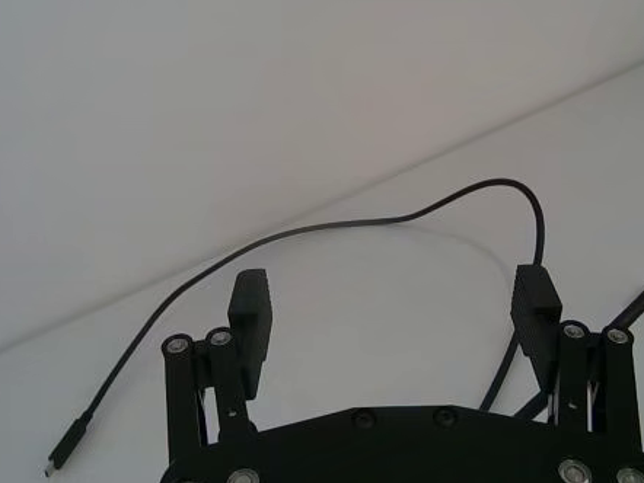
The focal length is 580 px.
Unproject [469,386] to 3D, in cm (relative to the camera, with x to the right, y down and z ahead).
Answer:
(8.4, 8.2, 32.0)

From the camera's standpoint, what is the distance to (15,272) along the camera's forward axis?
17.09 inches

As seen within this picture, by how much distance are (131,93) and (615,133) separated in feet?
1.435

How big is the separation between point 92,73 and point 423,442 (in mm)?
368

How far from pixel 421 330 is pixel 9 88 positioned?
0.307 m

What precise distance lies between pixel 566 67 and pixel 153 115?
46.3 centimetres

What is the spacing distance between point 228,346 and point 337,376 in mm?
208

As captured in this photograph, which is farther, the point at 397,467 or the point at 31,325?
the point at 31,325

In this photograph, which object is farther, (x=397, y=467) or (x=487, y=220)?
(x=487, y=220)

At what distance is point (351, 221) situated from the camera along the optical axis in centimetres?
50.3

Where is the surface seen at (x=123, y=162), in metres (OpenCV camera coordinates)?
(-0.145, -0.059, 0.434)

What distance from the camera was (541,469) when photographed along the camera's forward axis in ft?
0.339

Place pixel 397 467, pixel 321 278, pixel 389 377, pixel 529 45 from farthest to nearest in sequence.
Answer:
pixel 529 45 > pixel 321 278 > pixel 389 377 > pixel 397 467

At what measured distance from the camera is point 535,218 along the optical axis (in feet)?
1.454

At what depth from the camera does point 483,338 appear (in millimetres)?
349

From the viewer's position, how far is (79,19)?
379mm

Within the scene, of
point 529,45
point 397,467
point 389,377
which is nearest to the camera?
point 397,467

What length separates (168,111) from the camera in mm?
431

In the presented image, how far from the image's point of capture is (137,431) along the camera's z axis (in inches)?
13.80

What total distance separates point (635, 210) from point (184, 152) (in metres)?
0.348

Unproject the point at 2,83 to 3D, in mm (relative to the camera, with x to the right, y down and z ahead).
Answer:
(-202, -101, 377)

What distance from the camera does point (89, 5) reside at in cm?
37.7

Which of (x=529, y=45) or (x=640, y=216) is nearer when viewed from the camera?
(x=640, y=216)
